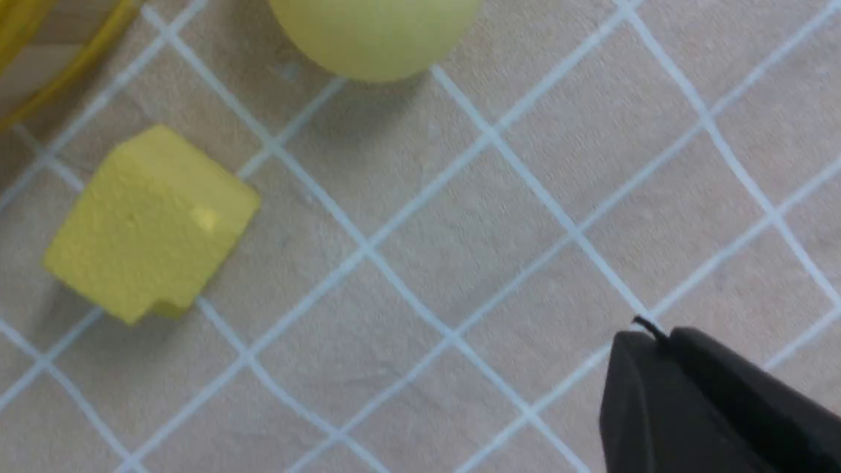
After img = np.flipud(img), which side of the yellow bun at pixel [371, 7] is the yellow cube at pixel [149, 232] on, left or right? left
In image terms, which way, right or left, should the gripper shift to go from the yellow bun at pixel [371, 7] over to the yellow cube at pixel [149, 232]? left
